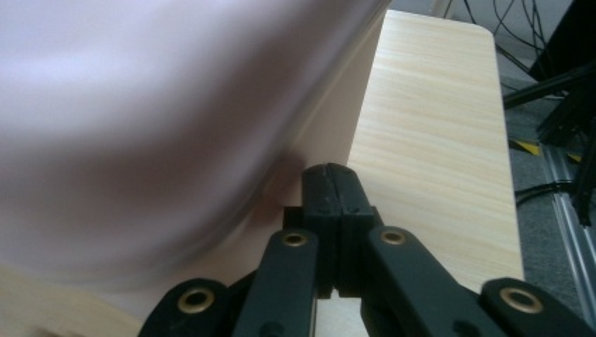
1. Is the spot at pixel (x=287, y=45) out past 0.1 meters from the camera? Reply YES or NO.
NO.
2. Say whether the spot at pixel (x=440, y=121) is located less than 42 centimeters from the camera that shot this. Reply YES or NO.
YES.
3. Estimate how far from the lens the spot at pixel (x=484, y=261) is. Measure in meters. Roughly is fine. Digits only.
0.18
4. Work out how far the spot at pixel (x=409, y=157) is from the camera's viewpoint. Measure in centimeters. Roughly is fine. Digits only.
23
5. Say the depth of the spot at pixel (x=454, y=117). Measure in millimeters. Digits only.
264
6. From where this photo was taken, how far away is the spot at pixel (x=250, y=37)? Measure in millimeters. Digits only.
77
